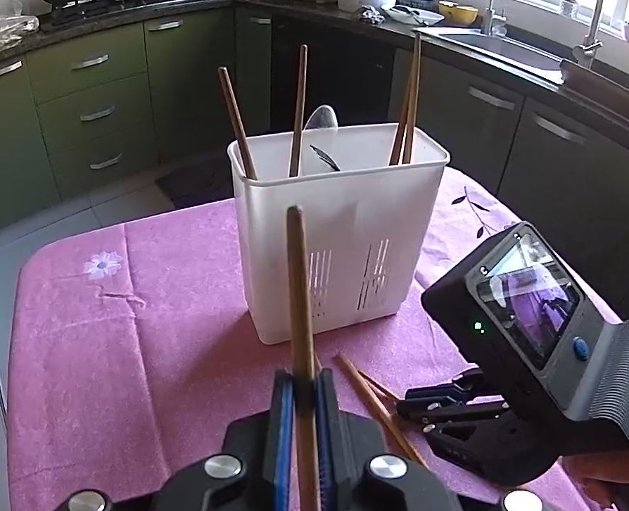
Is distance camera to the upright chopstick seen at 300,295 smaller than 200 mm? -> yes
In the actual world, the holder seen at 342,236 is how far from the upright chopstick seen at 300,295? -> 157 mm
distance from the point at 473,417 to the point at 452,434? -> 16 mm
